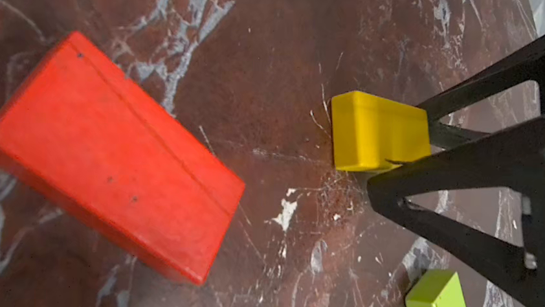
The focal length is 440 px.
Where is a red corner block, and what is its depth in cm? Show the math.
Pixel: (81, 134)
Edges: (21, 85), (218, 250)
Size in pixels = sqrt((218 - 21)^2 + (250 - 85)^2) = 257 px
True size: about 6.0 cm
Distance from the camera = focal length * true size / size in pixels = 440 * 6.0 / 257 = 10.3 cm
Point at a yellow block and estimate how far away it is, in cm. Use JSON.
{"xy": [379, 126], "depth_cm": 18.3}
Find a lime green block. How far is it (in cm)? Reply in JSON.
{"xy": [435, 298], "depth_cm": 19.8}
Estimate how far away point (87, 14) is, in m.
0.115
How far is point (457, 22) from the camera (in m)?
0.297
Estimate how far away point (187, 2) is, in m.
0.139
